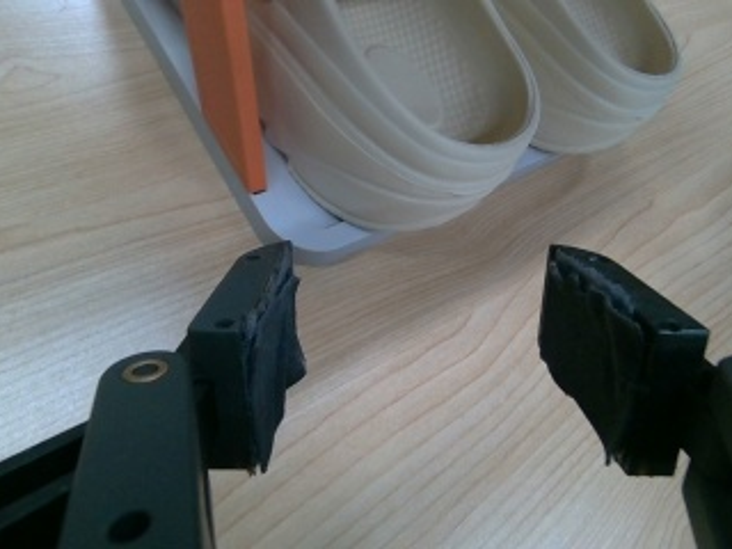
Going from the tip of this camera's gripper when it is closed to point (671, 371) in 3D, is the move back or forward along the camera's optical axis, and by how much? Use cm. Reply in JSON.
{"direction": "back", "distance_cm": 4.0}

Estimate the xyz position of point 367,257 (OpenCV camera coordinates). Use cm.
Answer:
(0.1, -0.7, 19.7)

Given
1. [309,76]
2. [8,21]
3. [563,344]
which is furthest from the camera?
[8,21]

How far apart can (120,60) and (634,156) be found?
27.7cm

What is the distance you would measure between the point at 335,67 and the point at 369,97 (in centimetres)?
1.5

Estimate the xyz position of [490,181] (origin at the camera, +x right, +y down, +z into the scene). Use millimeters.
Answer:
(43, -32, 170)

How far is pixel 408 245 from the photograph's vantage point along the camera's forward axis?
0.679 ft

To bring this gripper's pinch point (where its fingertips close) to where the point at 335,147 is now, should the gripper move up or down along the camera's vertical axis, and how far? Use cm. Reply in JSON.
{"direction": "up", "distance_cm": 4.3}

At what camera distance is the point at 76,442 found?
66 mm

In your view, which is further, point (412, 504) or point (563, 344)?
point (412, 504)

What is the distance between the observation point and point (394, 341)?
0.187m

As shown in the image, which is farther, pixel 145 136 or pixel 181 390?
pixel 145 136

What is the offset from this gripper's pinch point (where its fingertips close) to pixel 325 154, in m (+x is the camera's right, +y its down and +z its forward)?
(-0.024, -0.042, 0.054)

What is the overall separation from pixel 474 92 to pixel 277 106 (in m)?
0.074

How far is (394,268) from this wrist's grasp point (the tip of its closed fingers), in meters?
0.089

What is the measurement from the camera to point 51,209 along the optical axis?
0.161 meters

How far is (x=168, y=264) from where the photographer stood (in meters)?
0.167

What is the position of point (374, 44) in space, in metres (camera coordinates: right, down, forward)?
(0.003, -0.088, 0.189)

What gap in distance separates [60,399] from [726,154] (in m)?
0.406

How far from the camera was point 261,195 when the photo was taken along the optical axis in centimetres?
17.8

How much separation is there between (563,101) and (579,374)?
16.3 centimetres

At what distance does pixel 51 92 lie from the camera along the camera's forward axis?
17.7cm

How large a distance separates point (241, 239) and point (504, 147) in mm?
96

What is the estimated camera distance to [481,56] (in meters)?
0.187

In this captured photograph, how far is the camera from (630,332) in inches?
2.95

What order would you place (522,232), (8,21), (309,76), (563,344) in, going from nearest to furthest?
(563,344) < (309,76) < (8,21) < (522,232)

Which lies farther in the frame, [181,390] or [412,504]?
[412,504]
